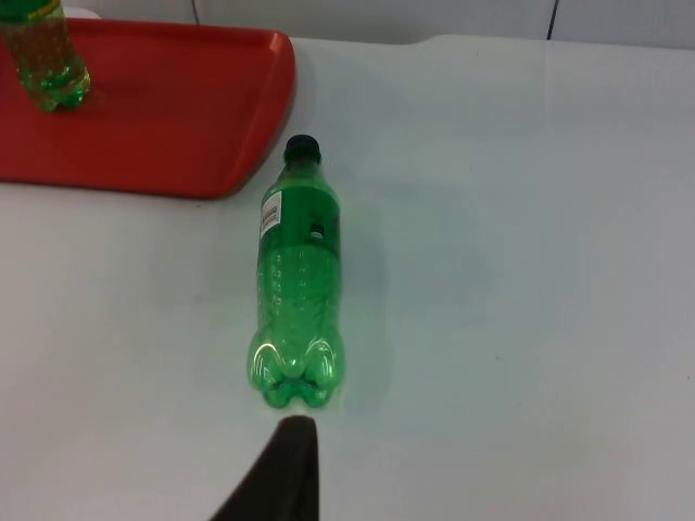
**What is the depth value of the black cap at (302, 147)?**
~54.6 cm

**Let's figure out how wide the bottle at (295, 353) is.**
~5.7 cm

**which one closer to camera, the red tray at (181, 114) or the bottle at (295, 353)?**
the bottle

